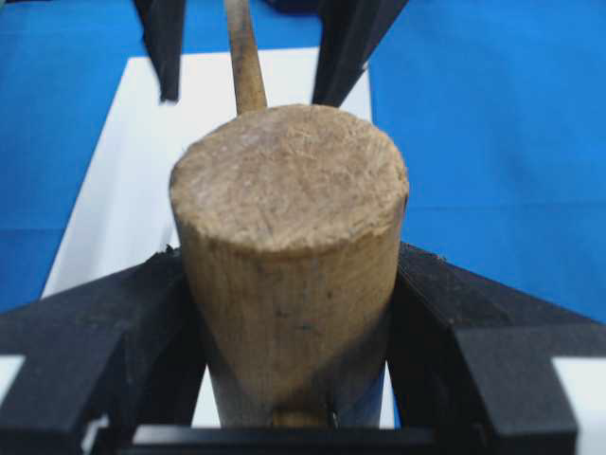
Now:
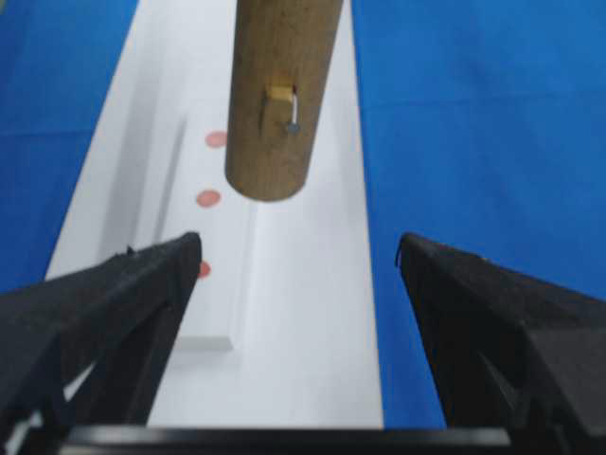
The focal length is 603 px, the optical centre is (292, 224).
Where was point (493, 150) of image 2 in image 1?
[544, 276]
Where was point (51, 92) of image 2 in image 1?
[18, 177]
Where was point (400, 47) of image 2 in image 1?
[426, 133]
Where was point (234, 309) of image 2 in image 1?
out of view
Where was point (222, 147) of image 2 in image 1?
hidden
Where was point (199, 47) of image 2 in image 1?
[192, 126]
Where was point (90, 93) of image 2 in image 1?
[63, 181]
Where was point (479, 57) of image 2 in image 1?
[520, 148]
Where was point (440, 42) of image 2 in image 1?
[473, 127]
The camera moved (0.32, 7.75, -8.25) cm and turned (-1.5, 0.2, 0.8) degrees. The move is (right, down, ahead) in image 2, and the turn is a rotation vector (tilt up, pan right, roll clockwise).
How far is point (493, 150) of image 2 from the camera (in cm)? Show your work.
Same point in image 1: (544, 276)
Lens distortion: small
With the camera's turn undone = (544, 276) rotated by (1.5, -0.2, -0.8) degrees = (542, 257)
Disparity in y = 257 - 150 = 107 px
Pixels from centre = 257 - 224 = 33 px
Depth = (focal length * move down - pixels from centre * move ahead) / disparity = (603 * 7.75 - 33 * (-8.25)) / 107 = (4673.25 - (-272.25)) / 107 = 4945.5 / 107 = 46.2 cm
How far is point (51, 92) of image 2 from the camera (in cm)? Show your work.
Same point in image 1: (18, 177)
Lens distortion: small
With the camera's turn undone = (18, 177) rotated by (1.5, -0.2, -0.8) degrees = (14, 165)
Disparity in y = 165 - 92 = 73 px
Pixels from centre = 165 - 224 = -59 px
Depth = (focal length * move down - pixels from centre * move ahead) / disparity = (603 * 7.75 - (-59) * (-8.25)) / 73 = (4673.25 - 486.75) / 73 = 4186.5 / 73 = 57.3 cm
